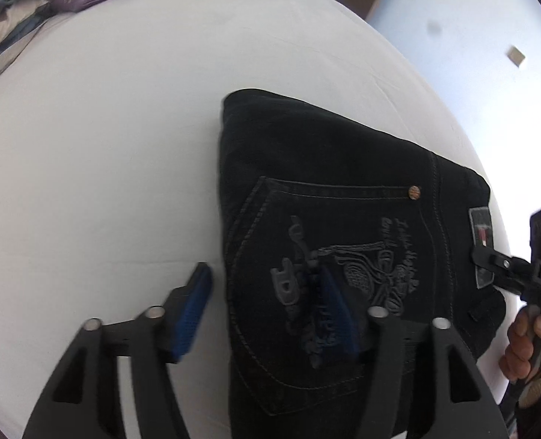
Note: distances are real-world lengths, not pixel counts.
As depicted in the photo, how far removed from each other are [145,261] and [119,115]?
123mm

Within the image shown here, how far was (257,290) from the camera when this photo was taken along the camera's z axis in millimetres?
102

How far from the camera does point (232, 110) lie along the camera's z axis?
0.152m

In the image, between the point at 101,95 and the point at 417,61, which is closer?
the point at 101,95

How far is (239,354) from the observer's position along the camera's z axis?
0.298 feet

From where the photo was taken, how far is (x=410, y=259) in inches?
4.99

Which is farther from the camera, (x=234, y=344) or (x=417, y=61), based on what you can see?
(x=417, y=61)

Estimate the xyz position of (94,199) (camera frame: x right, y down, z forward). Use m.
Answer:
(-0.114, -0.012, 0.118)

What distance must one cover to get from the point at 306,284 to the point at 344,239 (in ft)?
0.114

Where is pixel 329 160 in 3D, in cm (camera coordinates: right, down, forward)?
(3.8, -3.8, 14.1)

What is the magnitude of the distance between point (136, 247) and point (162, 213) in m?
0.026

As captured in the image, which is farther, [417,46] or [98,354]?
[417,46]

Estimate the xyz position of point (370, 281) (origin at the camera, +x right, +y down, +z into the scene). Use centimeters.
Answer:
(5.6, 3.5, 11.8)

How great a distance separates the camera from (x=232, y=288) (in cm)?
10.2

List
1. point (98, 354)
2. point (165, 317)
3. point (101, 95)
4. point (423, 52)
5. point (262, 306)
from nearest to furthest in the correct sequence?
point (98, 354) → point (165, 317) → point (262, 306) → point (101, 95) → point (423, 52)

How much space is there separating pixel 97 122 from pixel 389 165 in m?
0.231

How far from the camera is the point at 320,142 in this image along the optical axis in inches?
5.69

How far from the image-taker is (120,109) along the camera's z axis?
14.6 centimetres

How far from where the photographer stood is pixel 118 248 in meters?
0.114

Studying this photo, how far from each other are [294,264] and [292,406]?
0.072 m

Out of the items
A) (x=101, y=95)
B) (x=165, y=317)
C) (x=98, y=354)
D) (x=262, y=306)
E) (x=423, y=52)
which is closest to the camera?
(x=98, y=354)

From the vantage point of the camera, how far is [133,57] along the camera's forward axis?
17.5cm

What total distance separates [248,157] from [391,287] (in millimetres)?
113
